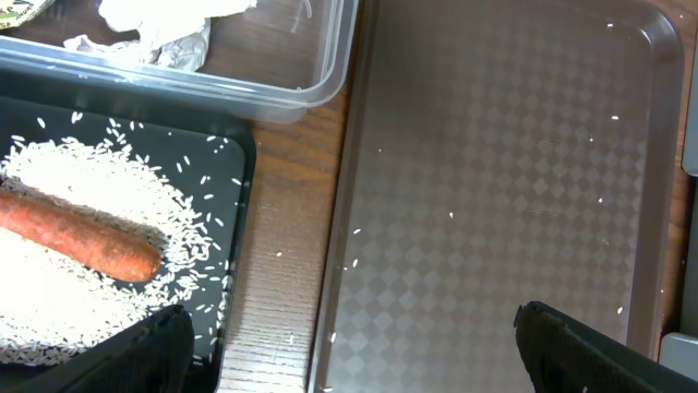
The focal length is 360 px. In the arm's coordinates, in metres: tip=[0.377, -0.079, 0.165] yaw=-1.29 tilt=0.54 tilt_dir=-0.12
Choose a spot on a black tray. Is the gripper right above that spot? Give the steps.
Black tray: pixel (41, 96)
Spot straight below the gripper: (297, 250)
Offset right in the image ≈ -0.164 m
Offset up in the image ≈ 0.099 m
Image right, in the arm's axes = (cos(yaw), sin(yaw)) = (cos(-1.29), sin(-1.29)) = (0.277, -0.961)
Image up, in the arm's axes = (-sin(yaw), cos(yaw)) = (0.961, 0.277)
Move = offset right × image right + offset up × image up = -0.164 × (0.277, -0.961) + 0.099 × (0.961, 0.277) = (0.050, 0.185) m
New position = tip + move = (0.377, -0.079) + (0.050, 0.185) = (0.427, 0.106) m
Distance to move = √(0.050² + 0.185²) = 0.192 m
Lined up (within 0.02 m)? 0.192 ≥ 0.02, so no
